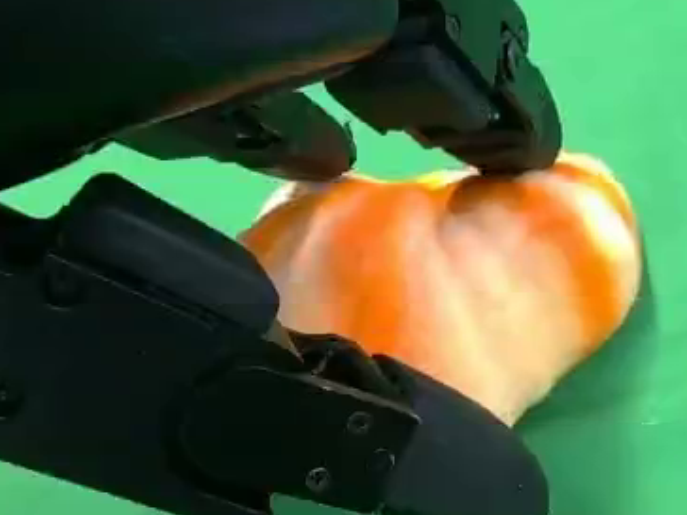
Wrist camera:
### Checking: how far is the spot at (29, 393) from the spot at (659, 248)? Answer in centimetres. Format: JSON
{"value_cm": 16.9}

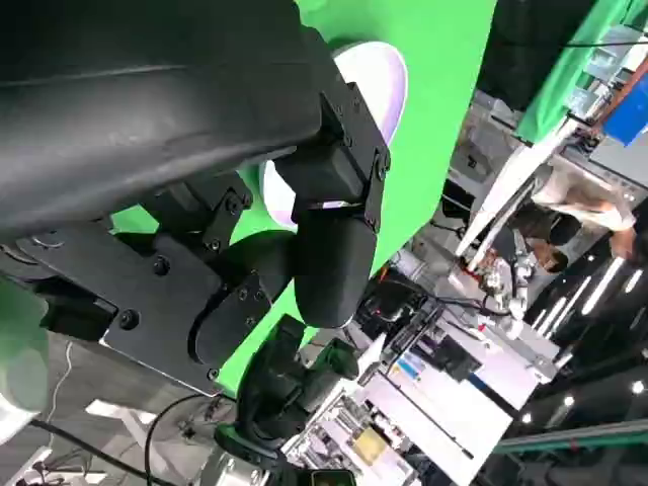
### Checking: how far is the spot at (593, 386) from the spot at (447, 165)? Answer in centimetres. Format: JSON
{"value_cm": 433.5}

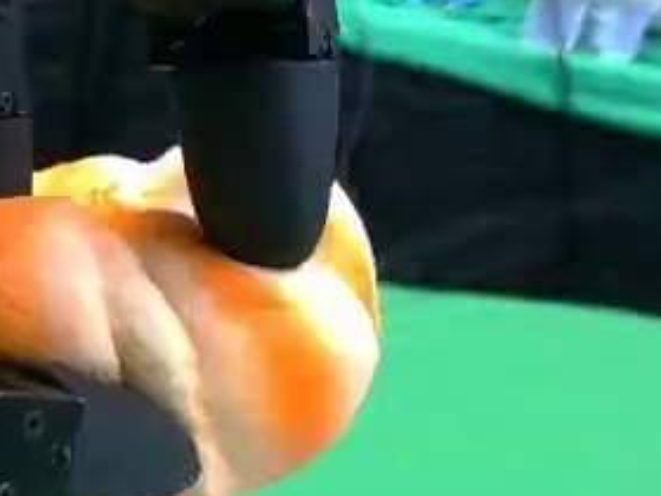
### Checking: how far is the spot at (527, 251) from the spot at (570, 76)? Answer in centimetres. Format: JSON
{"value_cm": 16.6}

